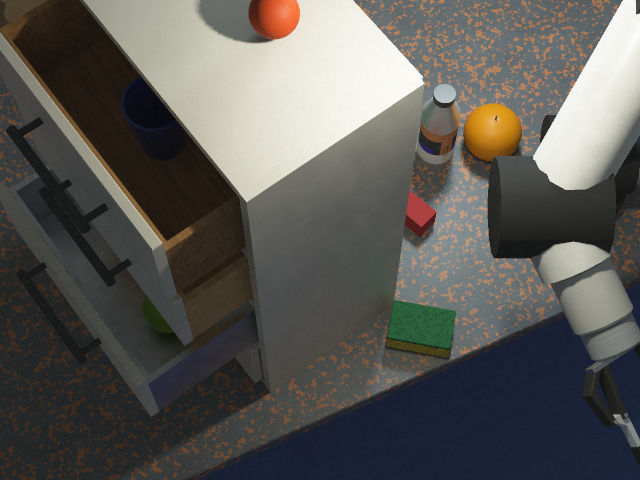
The camera is separated from the bottle at (438, 128) by 1.74 m.
The straight-line distance between the sponge at (421, 328) and the bottle at (438, 128) is 0.27 m.
From where the picture was taken, the sponge at (421, 328) is about 1.71 m away.
The surface at (325, 436) sits 2.35 m from the camera.
The camera is separated from the cup at (152, 115) by 1.35 m.
The camera's distance to the surface at (394, 242) is greater than its distance to the ball at (274, 17) by 0.34 m.
